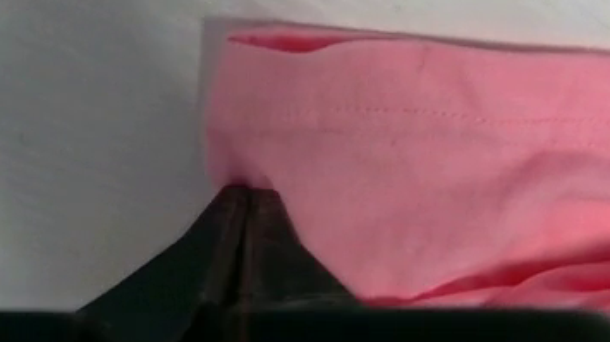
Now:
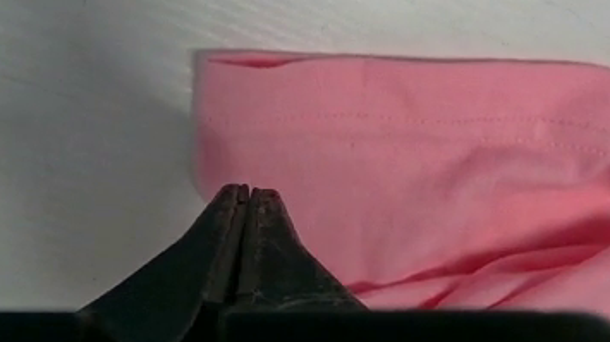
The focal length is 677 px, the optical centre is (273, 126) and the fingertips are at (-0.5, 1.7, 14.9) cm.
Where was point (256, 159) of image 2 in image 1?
[277, 154]
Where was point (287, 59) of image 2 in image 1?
[329, 39]
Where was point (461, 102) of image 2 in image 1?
[532, 99]
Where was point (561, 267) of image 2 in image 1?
out of view
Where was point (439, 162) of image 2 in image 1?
[494, 167]
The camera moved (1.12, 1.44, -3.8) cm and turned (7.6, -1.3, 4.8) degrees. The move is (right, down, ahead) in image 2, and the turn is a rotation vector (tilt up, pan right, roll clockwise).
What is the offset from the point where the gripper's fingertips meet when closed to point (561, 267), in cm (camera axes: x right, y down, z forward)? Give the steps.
Same point in image 1: out of view, so can't triangulate
Estimated depth ≈ 20.6 cm
Right of the camera = (x − centre x) × depth / focal length = (561 − 273) × 20.6 / 677 = 8.8 cm
Down from the camera = (y − centre y) × depth / focal length = (267 − 126) × 20.6 / 677 = 4.3 cm
From the fingertips = (right, down, depth) − fingertips = (8.8, 4.3, 20.6) − (-0.5, 1.7, 14.9) = (9.3, 2.6, 5.7) cm
If I closed now, would that point be between the fingertips? no
